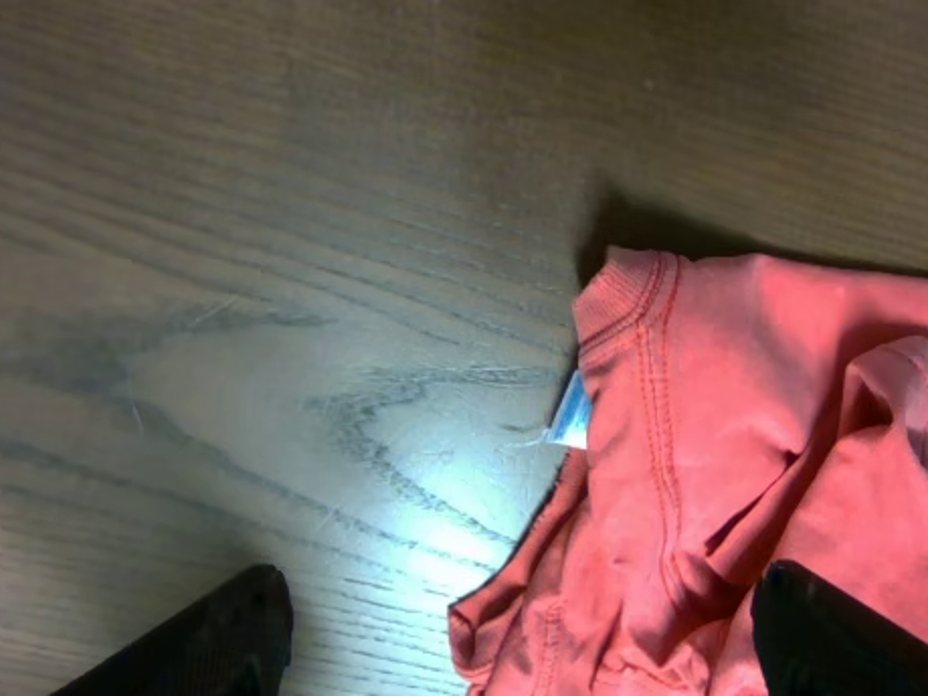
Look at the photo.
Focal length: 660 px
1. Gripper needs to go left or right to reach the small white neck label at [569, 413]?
right
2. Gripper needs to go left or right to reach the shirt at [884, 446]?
right
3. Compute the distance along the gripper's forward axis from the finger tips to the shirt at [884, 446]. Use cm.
9.0
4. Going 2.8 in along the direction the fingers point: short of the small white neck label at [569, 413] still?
yes
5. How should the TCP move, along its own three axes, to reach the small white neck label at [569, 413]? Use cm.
1.6 to the right, 4.6 down and 13.2 forward
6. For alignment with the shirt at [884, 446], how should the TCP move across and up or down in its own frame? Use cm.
10.5 to the right and 3.3 down
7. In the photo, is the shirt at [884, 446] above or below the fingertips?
above
